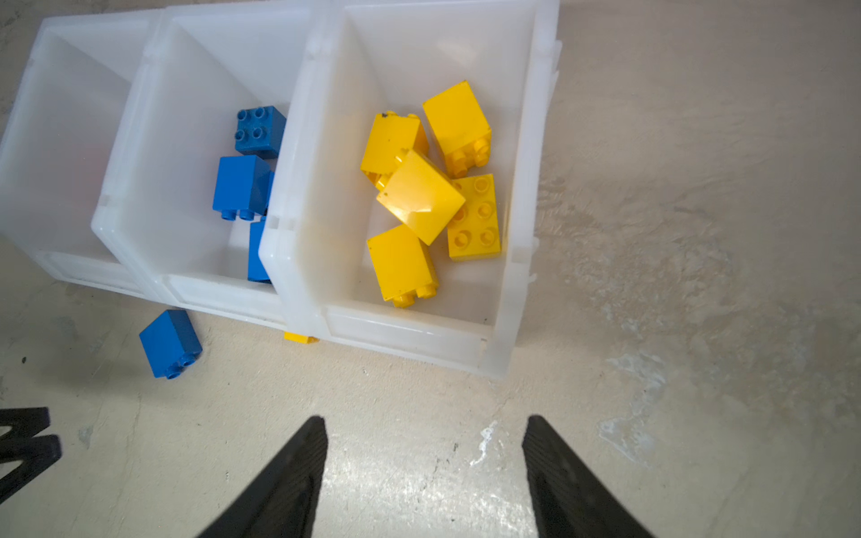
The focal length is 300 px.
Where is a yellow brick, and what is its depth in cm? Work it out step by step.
Pixel: (473, 227)
Endpoints: (467, 177), (475, 258)
Span in the image = √((475 − 467)² + (258 − 177)²) = 81 px
Actual span ≈ 4.9 cm
Depth = focal length × actual span ÷ span in the image = 300 × 4.9 ÷ 81 = 18.1 cm
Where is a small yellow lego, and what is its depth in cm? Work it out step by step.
Pixel: (455, 116)
Endpoints: (437, 141), (485, 118)
Span in the image = √((485 − 437)² + (141 − 118)²) = 53 px
Actual span ≈ 3.2 cm
Depth = focal length × actual span ÷ span in the image = 300 × 3.2 ÷ 53 = 18.1 cm
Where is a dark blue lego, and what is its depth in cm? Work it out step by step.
Pixel: (168, 339)
Endpoints: (158, 316), (182, 371)
Span in the image = √((182 − 158)² + (371 − 316)²) = 60 px
Actual span ≈ 4.5 cm
Depth = focal length × actual span ÷ span in the image = 300 × 4.5 ÷ 60 = 22.5 cm
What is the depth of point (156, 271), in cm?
20.1
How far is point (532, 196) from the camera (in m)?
0.130
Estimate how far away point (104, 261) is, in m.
0.221
